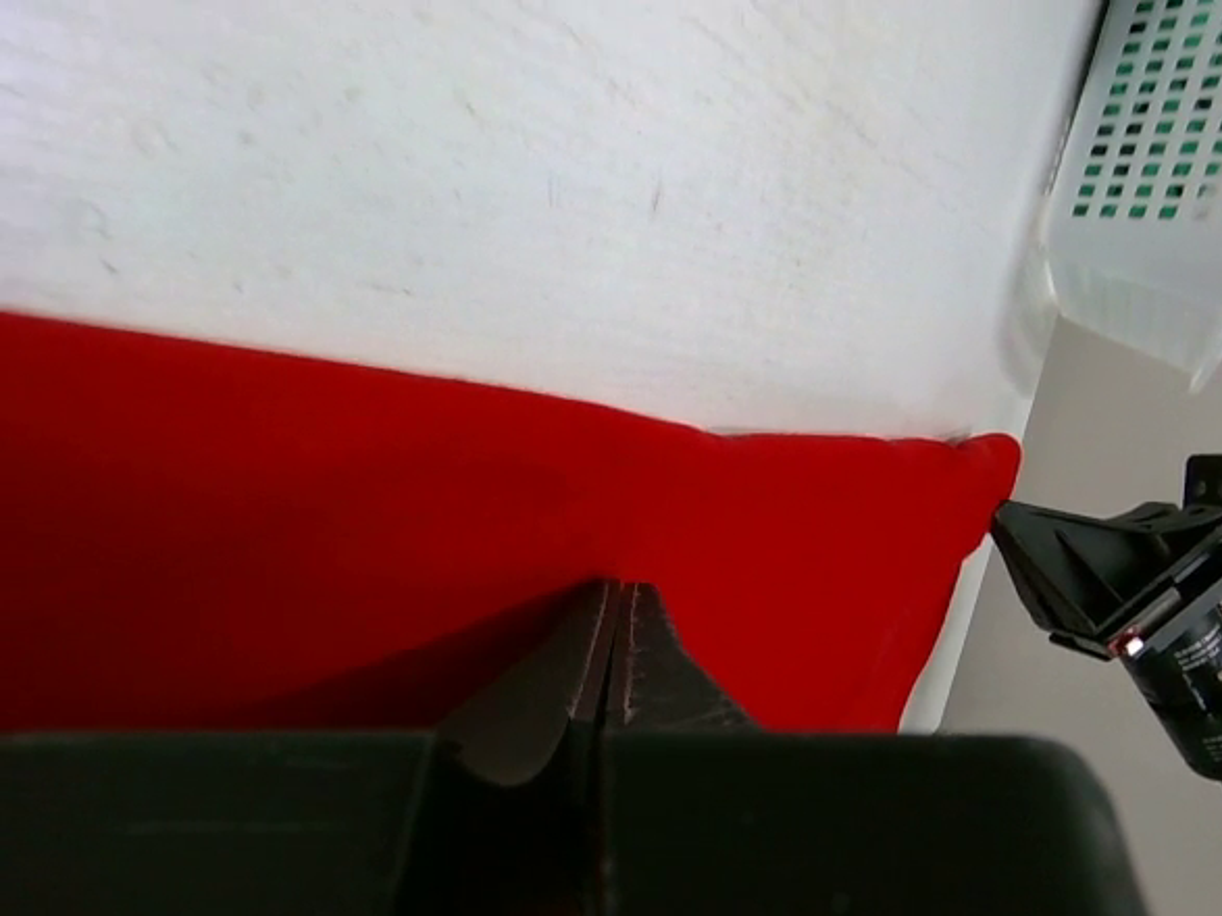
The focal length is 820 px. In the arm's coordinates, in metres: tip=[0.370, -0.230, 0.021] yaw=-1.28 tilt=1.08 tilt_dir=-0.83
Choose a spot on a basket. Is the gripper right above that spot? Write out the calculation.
Basket: pixel (1200, 103)
Spot straight below the gripper: (594, 590)
Offset right in the picture ≈ 0.403 m
Offset up in the picture ≈ 0.074 m
Picture right, in the arm's axes = (cos(yaw), sin(yaw)) = (cos(-1.28), sin(-1.28)) = (0.287, -0.958)
Picture up, in the arm's axes = (-sin(yaw), cos(yaw)) = (0.958, 0.287)
Move = offset right × picture right + offset up × picture up = 0.403 × (0.287, -0.958) + 0.074 × (0.958, 0.287) = (0.187, -0.365) m
New position = tip + move = (0.370, -0.230) + (0.187, -0.365) = (0.557, -0.595) m
Distance to move = √(0.187² + (-0.365)²) = 0.410 m
Lined up (within 0.02 m)? 0.410 ≥ 0.02, so no
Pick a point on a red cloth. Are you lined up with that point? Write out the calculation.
Red cloth: pixel (242, 529)
Spot straight below the gripper: (594, 590)
Offset right in the picture ≈ -0.061 m
Offset up in the picture ≈ 0.041 m
Picture right, in the arm's axes = (cos(yaw), sin(yaw)) = (cos(-1.28), sin(-1.28)) = (0.287, -0.958)
Picture up, in the arm's axes = (-sin(yaw), cos(yaw)) = (0.958, 0.287)
Move = offset right × picture right + offset up × picture up = -0.061 × (0.287, -0.958) + 0.041 × (0.958, 0.287) = (0.022, 0.070) m
New position = tip + move = (0.370, -0.230) + (0.022, 0.070) = (0.392, -0.160) m
Distance to move = √(0.022² + 0.070²) = 0.073 m
Lined up (within 0.02 m)? 0.073 ≥ 0.02, so no
